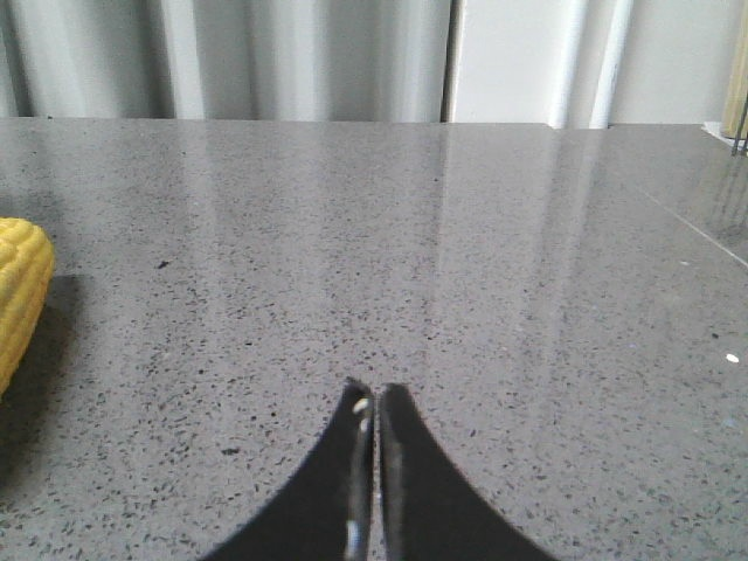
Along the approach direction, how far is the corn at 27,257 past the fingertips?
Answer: Around 13.7 cm forward.
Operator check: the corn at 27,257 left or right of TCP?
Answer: Hmm, left.
